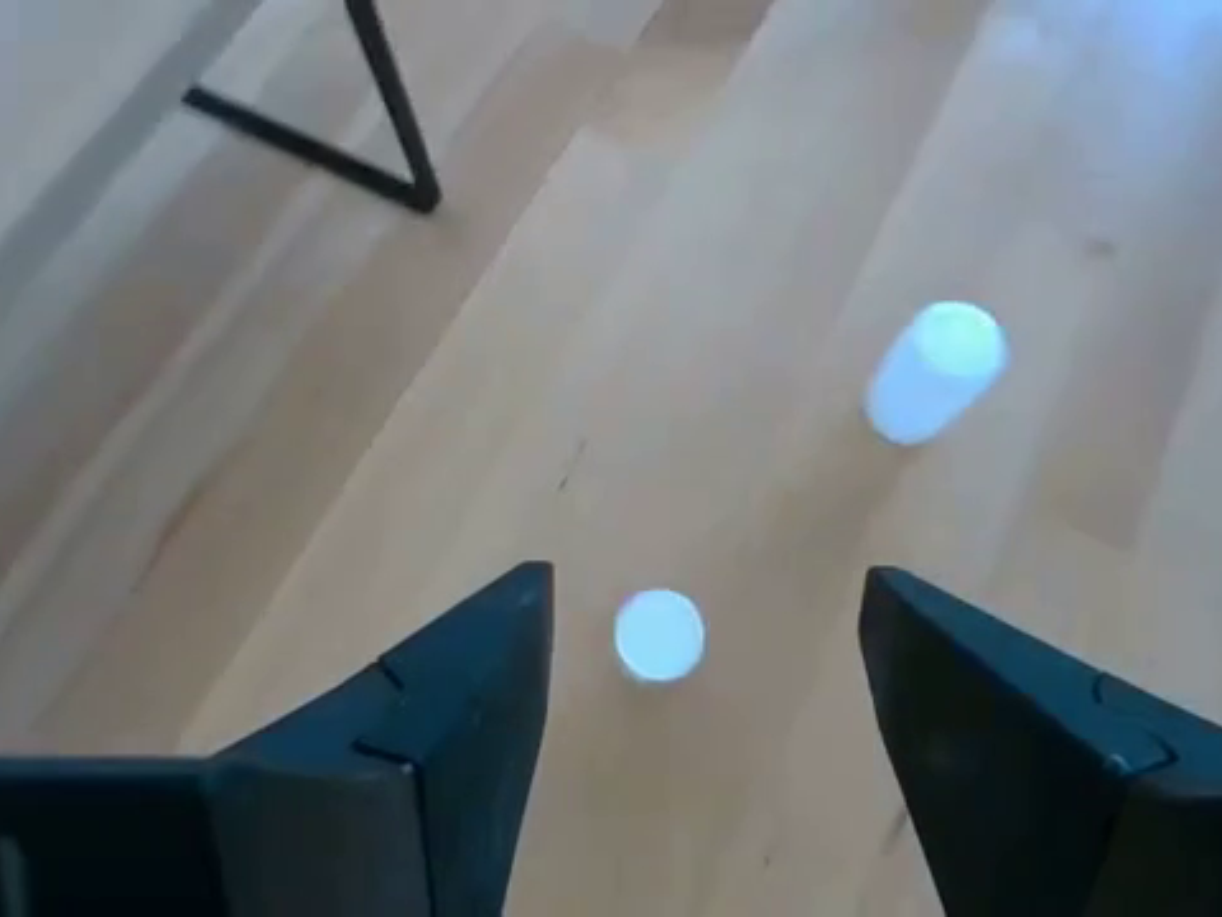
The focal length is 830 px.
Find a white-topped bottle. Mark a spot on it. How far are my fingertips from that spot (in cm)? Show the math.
Where the fingertips would meet: at (712, 611), depth ~ 11.0 cm
White-topped bottle: at (943, 365), depth ~ 27.4 cm
Forward = object depth - fingertip depth = 27.4 - 11.0 = 16.4 cm
Right of the fingertips ~ 9.2 cm
Down from the fingertips ~ -5.3 cm
Straight-line distance = sqrt(forward**2 + right**2 + down**2) = sqrt(16.4**2 + 9.2**2 + (-5.3)**2) = 19.5 cm
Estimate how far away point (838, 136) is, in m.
0.374
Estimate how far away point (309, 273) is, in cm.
34.9
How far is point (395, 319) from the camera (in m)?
0.343
